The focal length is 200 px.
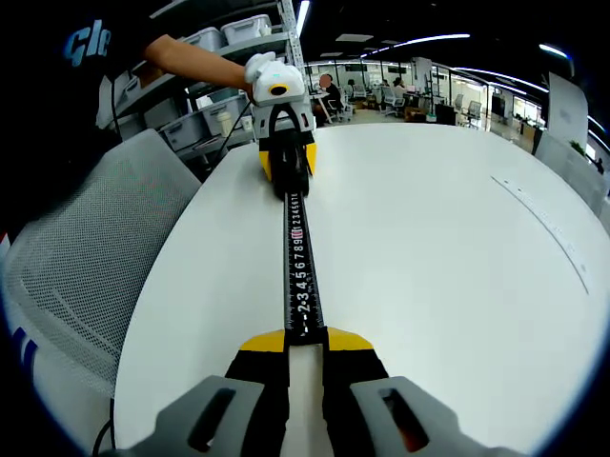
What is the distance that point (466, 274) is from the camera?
0.14 m

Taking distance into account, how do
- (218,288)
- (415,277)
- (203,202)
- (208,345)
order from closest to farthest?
(208,345) < (415,277) < (218,288) < (203,202)

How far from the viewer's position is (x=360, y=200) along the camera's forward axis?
24.1 cm

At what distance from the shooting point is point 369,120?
3.73 metres

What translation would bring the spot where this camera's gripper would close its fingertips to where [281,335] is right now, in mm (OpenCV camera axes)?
(-18, -10, -31)

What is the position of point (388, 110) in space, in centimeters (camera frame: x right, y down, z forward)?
(195.4, -305.2, 397.3)

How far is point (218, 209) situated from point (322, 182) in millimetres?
162

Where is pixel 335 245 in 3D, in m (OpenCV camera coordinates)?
(0.025, 0.009, 0.190)

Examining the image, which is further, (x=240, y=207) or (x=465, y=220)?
(x=240, y=207)

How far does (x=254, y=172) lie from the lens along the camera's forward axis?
371 mm

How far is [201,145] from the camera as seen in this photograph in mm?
1038

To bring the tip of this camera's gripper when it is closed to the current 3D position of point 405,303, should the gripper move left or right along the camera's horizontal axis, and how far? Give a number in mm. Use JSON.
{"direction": "right", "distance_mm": 69}

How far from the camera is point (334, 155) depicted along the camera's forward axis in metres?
0.37

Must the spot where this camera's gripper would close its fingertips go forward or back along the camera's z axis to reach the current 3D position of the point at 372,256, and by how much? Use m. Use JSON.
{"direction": "forward", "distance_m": 0.047}

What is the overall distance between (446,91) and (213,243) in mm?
6250

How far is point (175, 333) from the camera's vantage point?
0.14 m

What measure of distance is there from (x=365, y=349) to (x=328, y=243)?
12.4cm

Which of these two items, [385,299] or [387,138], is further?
[387,138]

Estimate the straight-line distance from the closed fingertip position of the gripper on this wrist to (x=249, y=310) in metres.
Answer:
0.06

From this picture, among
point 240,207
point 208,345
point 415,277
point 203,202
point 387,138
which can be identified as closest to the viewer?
point 208,345

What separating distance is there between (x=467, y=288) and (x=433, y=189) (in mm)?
161

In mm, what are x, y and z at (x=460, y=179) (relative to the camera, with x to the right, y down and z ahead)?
(250, -92, 253)

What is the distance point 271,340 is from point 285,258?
3.66 inches

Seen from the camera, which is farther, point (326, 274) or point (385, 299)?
point (326, 274)

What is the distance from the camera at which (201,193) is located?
0.35 metres

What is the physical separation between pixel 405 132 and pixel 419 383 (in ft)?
1.91

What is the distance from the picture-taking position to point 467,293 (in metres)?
0.12
